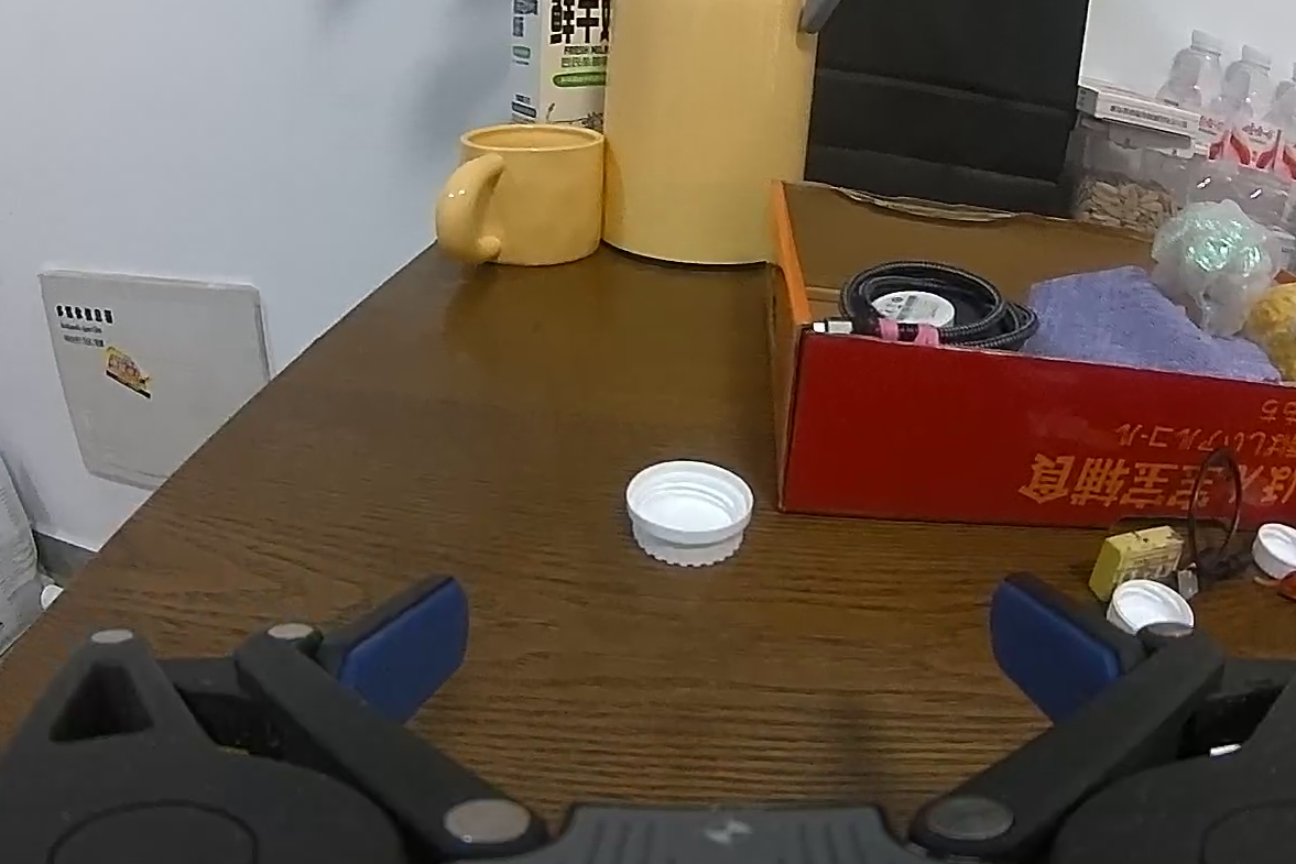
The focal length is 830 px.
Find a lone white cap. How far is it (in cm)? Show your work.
Location: (688, 512)
Edge pixels: (624, 504), (750, 522)
Apparent size = sqrt((750 - 624)**2 + (522 - 504)**2) = 127 px
Real size ~ 4.1 cm
Distance = focal length * real size / apparent size = 830 * 4.1 / 127 = 26.8 cm
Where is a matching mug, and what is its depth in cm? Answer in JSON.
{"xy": [524, 195], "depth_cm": 48.8}
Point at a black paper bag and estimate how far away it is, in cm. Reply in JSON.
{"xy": [956, 7], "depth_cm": 58.7}
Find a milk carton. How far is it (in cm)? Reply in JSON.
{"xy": [564, 17], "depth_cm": 54.3}
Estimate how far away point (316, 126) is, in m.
0.763
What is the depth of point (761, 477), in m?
0.313
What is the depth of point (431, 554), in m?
0.254
